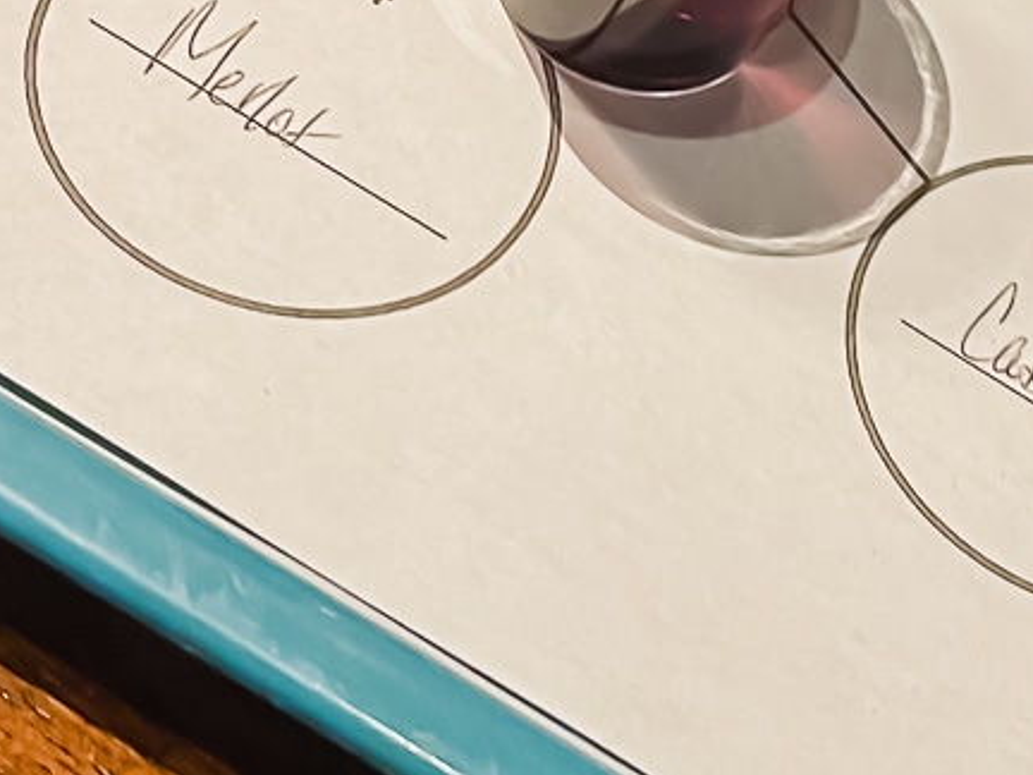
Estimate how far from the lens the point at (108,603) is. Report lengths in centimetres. 32.9 cm.
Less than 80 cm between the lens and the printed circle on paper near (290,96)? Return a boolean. True
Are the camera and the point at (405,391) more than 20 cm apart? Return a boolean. True
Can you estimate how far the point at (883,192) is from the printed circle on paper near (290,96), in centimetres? 6.1 cm.
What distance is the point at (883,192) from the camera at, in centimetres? 37.5 cm.
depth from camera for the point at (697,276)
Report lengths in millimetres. 363 mm.
